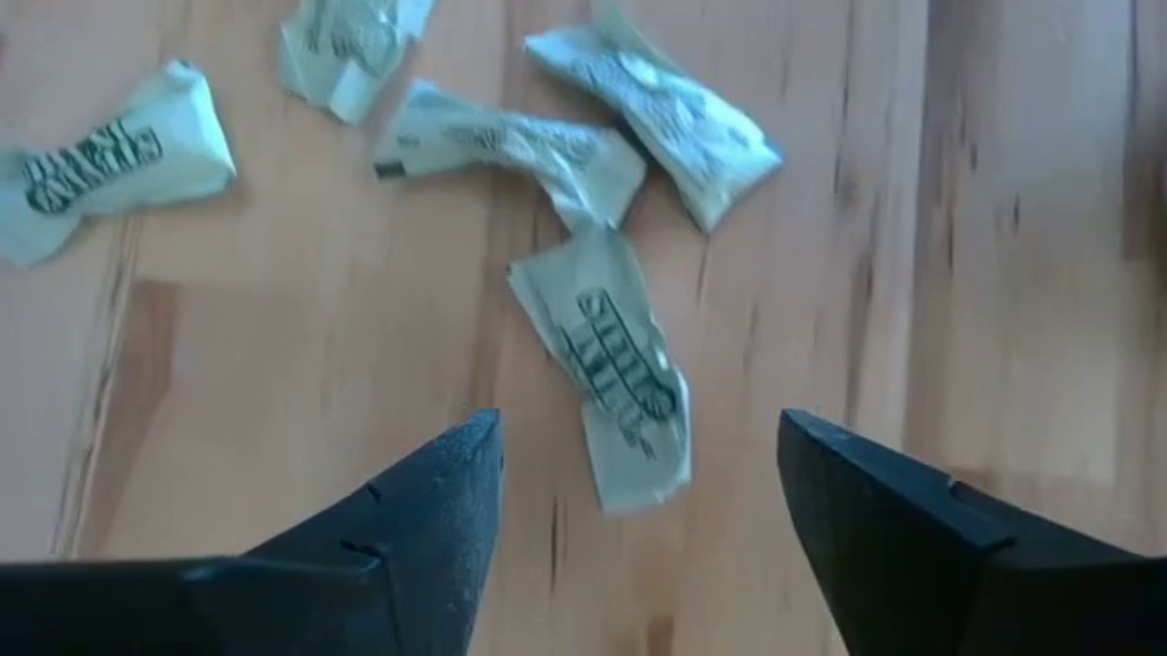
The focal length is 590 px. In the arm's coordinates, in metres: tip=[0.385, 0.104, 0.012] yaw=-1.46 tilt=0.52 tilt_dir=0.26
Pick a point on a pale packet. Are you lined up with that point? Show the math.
Pale packet: at (577, 285)
Where the gripper would land: (648, 429)
Offset right in the picture ≈ -0.015 m
Offset up in the picture ≈ 0.030 m
Picture right, in the arm's axes = (cos(yaw), sin(yaw)) = (cos(-1.46), sin(-1.46)) = (0.111, -0.994)
Picture up, in the arm's axes = (-sin(yaw), cos(yaw)) = (0.994, 0.111)
Move = offset right × picture right + offset up × picture up = -0.015 × (0.111, -0.994) + 0.030 × (0.994, 0.111) = (0.028, 0.018) m
Target = tip + move = (0.385, 0.104) + (0.028, 0.018) = (0.413, 0.122) m
Length of the move = √(0.028² + 0.018²) = 0.033 m
Lined up (within 0.02 m)? 0.033 ≥ 0.02, so no
